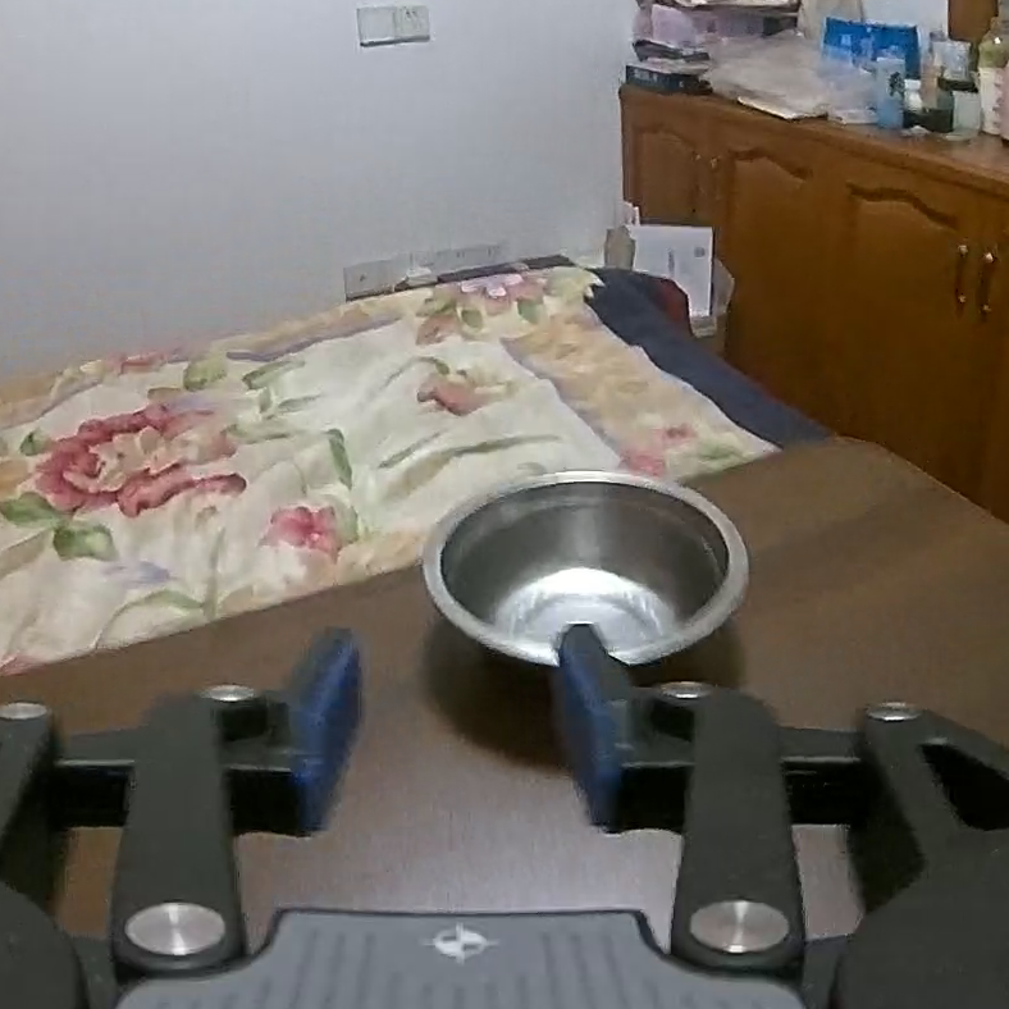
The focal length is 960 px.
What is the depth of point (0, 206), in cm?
174.7
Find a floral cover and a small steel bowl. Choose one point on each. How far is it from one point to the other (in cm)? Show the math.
Floral cover: at (147, 461), depth ≈ 109.5 cm
Small steel bowl: at (592, 573), depth ≈ 41.1 cm
Gap across the image ≈ 43.5 cm
Depth gap = 109.5 − 41.1 = 68.4 cm
Straight-line distance = √(gap across the image² + depth gap²) = √(43.5² + 68.4²) = 81.1 cm
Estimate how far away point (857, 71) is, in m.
1.713
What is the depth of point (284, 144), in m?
1.946
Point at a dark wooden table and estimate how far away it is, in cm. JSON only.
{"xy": [904, 642], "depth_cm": 36.4}
